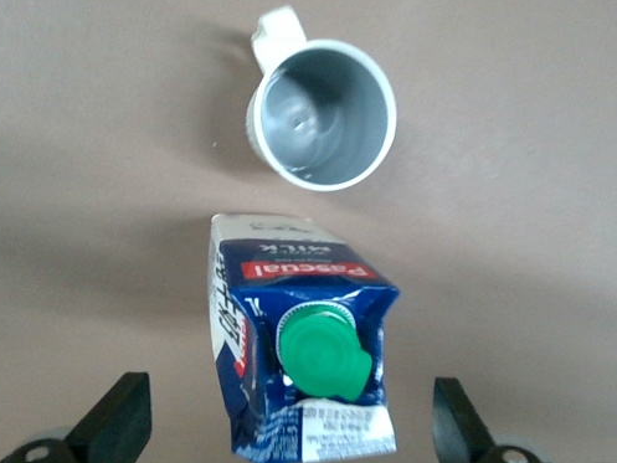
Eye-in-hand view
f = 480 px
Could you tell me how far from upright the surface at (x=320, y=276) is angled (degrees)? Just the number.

2

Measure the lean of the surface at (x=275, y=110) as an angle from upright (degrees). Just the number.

85

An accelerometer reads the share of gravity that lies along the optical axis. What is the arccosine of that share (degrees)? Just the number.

15

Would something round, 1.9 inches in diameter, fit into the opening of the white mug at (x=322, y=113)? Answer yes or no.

Yes.

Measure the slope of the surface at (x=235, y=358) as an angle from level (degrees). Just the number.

77

